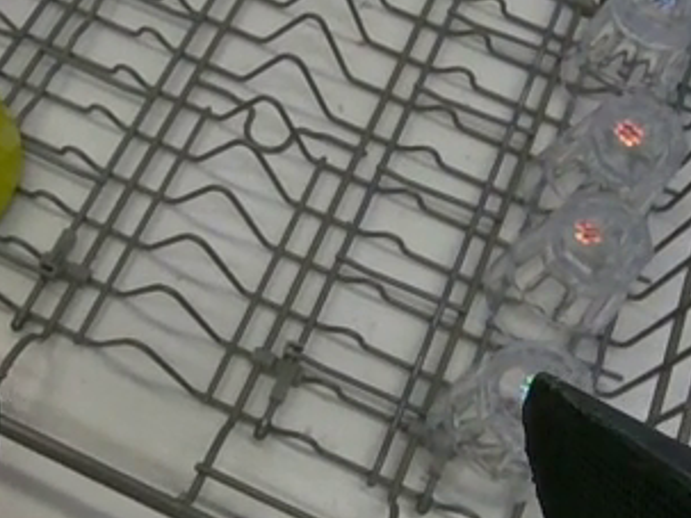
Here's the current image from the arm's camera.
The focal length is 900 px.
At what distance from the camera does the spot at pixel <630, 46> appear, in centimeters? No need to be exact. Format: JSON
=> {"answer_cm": 48}
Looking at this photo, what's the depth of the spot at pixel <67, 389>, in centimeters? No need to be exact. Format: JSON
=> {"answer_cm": 42}
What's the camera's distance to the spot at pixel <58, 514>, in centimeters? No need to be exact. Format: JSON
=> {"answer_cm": 40}
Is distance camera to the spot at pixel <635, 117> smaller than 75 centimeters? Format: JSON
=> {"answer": true}
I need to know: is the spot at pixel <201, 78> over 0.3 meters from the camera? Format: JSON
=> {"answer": true}
